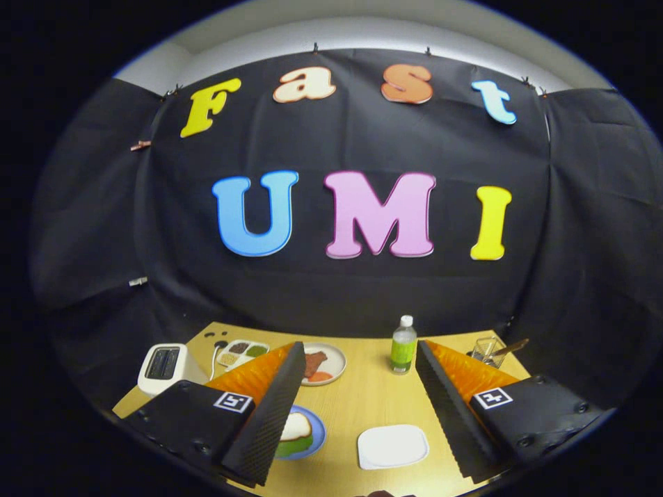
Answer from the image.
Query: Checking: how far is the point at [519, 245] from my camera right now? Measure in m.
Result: 0.683 metres
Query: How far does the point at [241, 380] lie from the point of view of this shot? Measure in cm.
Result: 8.9 centimetres
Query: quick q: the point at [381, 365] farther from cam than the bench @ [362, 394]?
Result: Yes
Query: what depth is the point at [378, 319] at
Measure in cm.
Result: 78.0 centimetres
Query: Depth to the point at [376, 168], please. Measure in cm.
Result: 68.9 centimetres
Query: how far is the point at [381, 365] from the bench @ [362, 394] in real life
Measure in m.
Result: 0.143 metres
